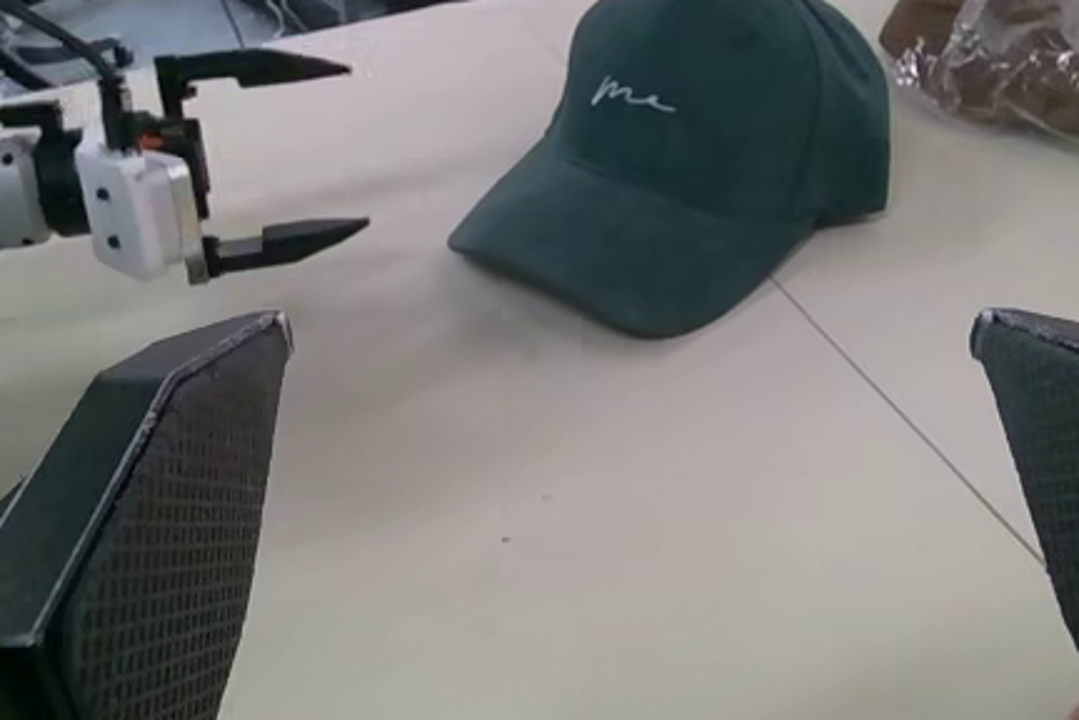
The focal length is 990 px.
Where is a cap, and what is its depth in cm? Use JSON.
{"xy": [720, 126], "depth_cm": 48.2}
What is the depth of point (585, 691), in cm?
32.9
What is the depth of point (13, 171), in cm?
39.4
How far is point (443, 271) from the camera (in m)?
0.519
